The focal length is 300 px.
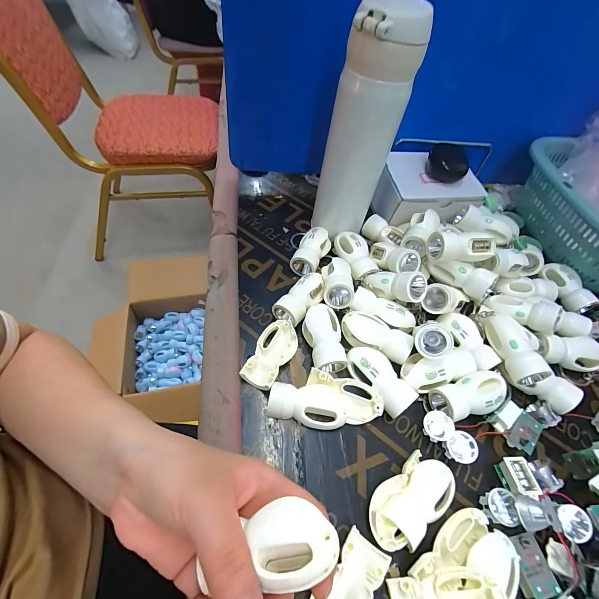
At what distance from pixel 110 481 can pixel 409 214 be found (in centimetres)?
37.6

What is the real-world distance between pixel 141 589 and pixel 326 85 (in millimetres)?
525

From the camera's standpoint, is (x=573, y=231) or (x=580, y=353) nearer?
(x=580, y=353)

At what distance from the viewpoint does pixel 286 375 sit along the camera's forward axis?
0.903 feet

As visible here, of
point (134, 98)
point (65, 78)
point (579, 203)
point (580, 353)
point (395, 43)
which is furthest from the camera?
point (134, 98)

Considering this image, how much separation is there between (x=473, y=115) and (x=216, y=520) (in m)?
0.522

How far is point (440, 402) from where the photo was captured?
0.262 meters

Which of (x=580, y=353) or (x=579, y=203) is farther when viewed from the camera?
(x=579, y=203)

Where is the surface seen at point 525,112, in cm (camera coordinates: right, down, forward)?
(30.8, -25.5, 41.2)

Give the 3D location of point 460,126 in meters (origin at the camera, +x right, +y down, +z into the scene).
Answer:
(0.222, -0.238, 0.418)

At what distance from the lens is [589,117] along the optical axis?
406 mm

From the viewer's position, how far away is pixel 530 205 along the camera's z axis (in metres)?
0.422

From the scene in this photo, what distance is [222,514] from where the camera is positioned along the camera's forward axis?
5.59 inches

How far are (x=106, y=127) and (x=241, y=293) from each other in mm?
1014

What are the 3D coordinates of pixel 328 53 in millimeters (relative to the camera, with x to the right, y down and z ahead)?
(25, -213, 263)

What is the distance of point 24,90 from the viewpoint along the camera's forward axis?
0.719m

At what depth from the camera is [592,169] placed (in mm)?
380

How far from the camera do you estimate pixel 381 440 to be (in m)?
0.254

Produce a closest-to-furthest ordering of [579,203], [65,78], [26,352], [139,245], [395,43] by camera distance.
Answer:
[395,43]
[26,352]
[579,203]
[65,78]
[139,245]

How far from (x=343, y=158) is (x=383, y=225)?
3.74 inches

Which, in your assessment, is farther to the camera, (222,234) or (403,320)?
(222,234)

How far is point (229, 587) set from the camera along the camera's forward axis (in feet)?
0.414

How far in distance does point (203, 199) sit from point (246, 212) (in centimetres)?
96.8
